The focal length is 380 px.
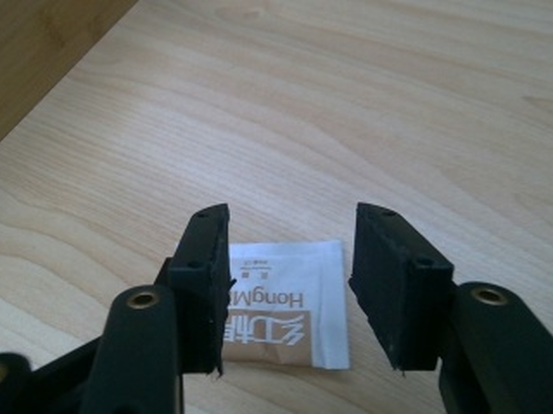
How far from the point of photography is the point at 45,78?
209 mm

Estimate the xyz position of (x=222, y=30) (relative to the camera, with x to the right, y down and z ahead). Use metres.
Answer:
(-0.033, -0.107, 0.224)

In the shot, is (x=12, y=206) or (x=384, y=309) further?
(x=12, y=206)

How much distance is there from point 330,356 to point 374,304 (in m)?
0.06

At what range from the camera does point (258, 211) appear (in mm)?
169

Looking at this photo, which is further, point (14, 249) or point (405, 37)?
point (405, 37)

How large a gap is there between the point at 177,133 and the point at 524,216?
163mm

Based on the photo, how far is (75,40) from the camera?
216 millimetres

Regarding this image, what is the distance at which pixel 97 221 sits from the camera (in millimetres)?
173

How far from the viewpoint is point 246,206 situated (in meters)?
0.17

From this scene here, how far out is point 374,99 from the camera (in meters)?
0.19

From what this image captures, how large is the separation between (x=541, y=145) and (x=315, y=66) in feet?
0.37

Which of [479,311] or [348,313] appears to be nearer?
[479,311]

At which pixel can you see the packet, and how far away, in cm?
[287, 314], 14.7 cm

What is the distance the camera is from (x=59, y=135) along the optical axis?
198mm

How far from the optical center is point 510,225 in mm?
157

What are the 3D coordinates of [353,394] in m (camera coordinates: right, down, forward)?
(0.027, 0.067, 0.134)

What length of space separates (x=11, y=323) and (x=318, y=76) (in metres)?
0.19
